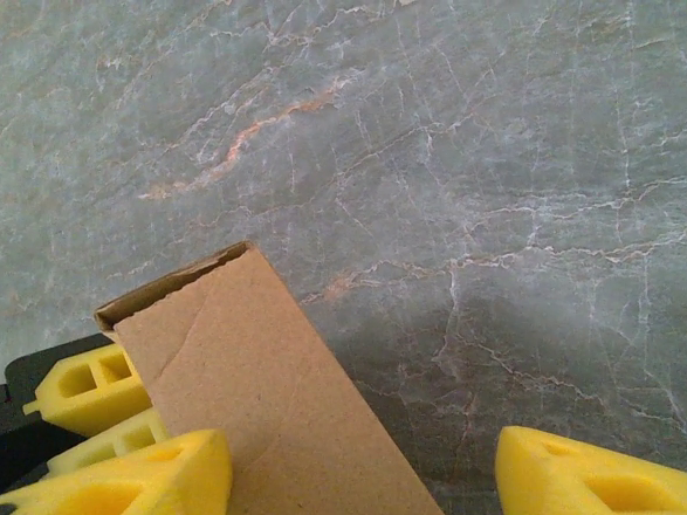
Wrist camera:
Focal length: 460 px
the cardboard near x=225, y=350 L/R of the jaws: Left.
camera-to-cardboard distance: 10.9 cm.
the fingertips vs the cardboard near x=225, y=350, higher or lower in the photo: Lower.
